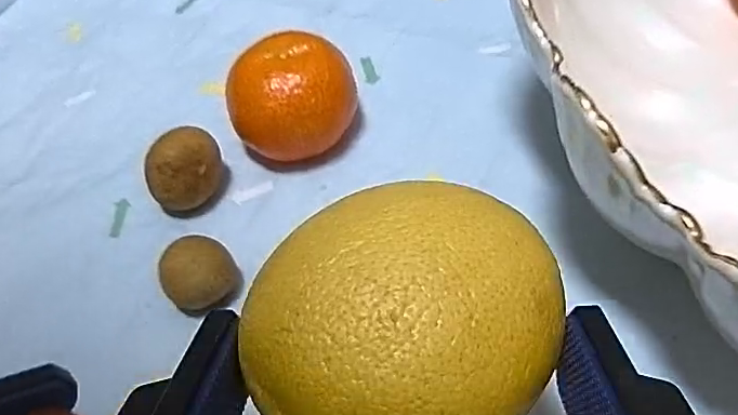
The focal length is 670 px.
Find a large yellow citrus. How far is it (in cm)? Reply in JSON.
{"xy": [402, 324], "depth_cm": 9.5}
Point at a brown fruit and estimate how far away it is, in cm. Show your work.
Location: (185, 168)
Endpoints: (167, 131), (199, 206)
Size in the image = √((199 - 167)² + (206 - 131)²) = 82 px
Real size ≈ 2.7 cm
Distance = focal length × real size / size in the image = 670 × 2.7 / 82 = 22.1 cm
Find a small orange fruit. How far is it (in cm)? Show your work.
Location: (287, 90)
Endpoints: (228, 115), (353, 78)
Size in the image = √((353 - 228)² + (115 - 78)²) = 130 px
Real size ≈ 4.3 cm
Distance = focal length × real size / size in the image = 670 × 4.3 / 130 = 22.2 cm
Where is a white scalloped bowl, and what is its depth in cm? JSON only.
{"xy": [696, 119], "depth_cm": 22.3}
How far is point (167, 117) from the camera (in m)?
0.244
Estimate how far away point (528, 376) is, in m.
0.100
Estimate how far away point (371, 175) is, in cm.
22.3
